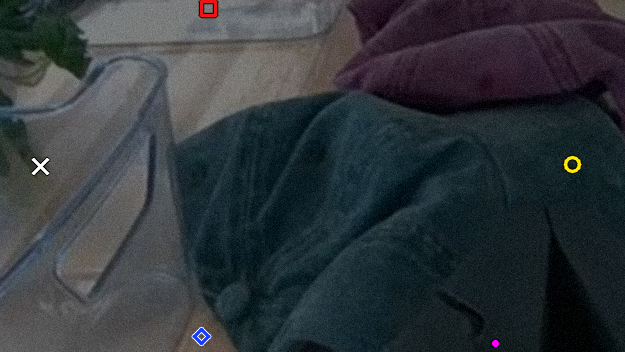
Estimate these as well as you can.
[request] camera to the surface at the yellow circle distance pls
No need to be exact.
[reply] 34 cm.
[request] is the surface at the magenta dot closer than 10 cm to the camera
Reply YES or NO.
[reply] YES.
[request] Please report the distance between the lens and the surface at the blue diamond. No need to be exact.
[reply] 35 cm.
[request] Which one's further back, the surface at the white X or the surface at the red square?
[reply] The surface at the red square.
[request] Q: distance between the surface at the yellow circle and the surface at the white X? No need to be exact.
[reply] 33 cm.
